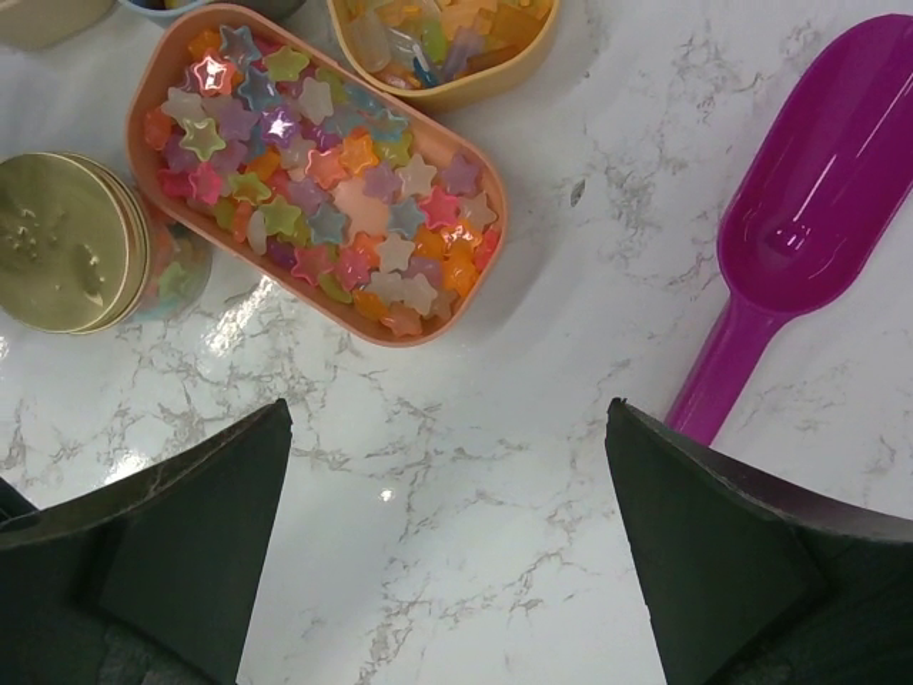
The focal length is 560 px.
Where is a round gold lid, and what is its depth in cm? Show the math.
Pixel: (64, 243)
Edges: (76, 154), (76, 334)
Size in the image = 334 - 154 = 180 px
Physical size ≈ 8.1 cm
Distance from the camera = focal length · physical size / size in the image = 560 · 8.1 / 180 = 25.2 cm
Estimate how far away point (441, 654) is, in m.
0.33
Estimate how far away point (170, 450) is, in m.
0.34
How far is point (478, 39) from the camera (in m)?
0.26
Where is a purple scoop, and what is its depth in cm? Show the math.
Pixel: (813, 214)
Edges: (736, 192), (865, 262)
Size in the image = √((865 - 736)² + (262 - 192)²) = 147 px
Physical size ≈ 5.9 cm
Distance from the camera = focal length · physical size / size in the image = 560 · 5.9 / 147 = 22.5 cm
